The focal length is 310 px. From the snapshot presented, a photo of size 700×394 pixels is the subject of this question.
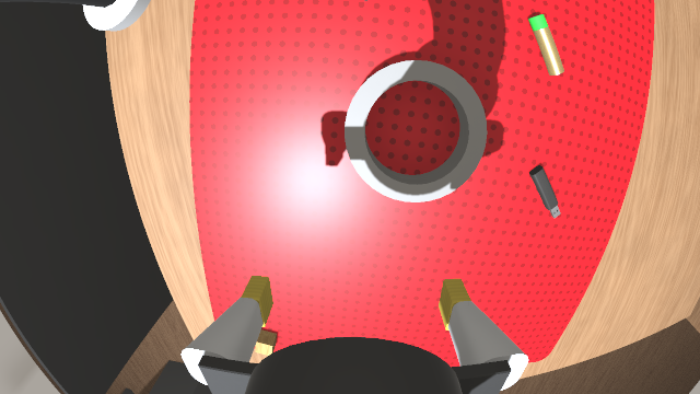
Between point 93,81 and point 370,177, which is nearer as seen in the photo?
point 370,177

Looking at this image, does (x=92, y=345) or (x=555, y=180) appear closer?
(x=555, y=180)

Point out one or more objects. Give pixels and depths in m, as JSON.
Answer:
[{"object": "battery", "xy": [546, 45], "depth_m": 0.190}, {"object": "plug", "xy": [545, 189], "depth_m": 0.236}, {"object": "block", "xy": [266, 343], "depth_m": 0.309}]

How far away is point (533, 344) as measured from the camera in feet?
1.04

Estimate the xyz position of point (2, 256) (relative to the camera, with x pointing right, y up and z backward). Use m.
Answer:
(-0.456, -0.078, -0.218)

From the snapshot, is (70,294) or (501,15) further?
(70,294)

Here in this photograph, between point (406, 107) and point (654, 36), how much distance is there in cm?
29.1

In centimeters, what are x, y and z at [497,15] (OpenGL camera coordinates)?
(11.6, 14.2, -19.7)

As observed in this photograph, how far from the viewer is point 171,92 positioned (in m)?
0.23

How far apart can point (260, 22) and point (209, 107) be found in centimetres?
8.3

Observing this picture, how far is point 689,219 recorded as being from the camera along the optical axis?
0.800 ft

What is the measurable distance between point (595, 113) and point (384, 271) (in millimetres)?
252

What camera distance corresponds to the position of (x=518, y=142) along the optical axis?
233 millimetres

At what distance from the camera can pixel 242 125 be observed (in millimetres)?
242

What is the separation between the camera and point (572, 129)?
0.22 meters

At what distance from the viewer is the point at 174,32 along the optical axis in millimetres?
215

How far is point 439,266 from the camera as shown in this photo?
11.03 inches

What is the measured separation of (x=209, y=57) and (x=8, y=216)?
0.37 m
